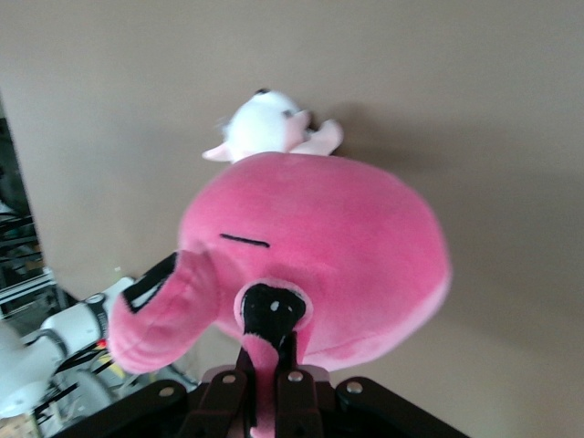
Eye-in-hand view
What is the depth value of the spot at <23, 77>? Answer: 110.1 centimetres
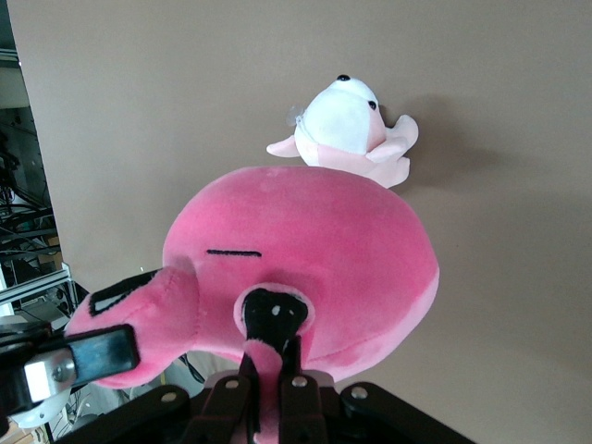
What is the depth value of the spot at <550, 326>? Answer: 45.7 centimetres
